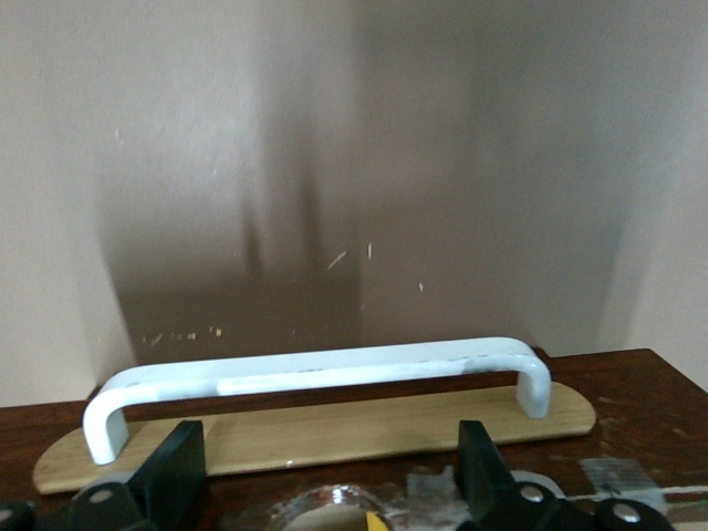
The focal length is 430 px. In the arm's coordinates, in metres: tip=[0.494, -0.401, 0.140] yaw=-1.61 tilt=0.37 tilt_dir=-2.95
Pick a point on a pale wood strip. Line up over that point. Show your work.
Pale wood strip: pixel (332, 433)
Where the gripper would land: (322, 268)
Error right in the picture ≈ 0.001 m
Error up in the picture ≈ -0.018 m
Picture right, in the arm's axes = (cos(yaw), sin(yaw)) = (cos(-1.61), sin(-1.61)) = (-0.039, -0.999)
Picture up, in the arm's axes = (-sin(yaw), cos(yaw)) = (0.999, -0.039)
Move = error right · picture right + error up · picture up = 0.001 · (-0.039, -0.999) + (-0.018) · (0.999, -0.039) = (-0.018, 0.000) m
Target = tip + move = (0.494, -0.401) + (-0.018, 0.000) = (0.476, -0.401) m
Distance to move = √((-0.018)² + 0.000²) = 0.018 m
Already lined up (within 0.02 m)? 0.018 < 0.02, so yes
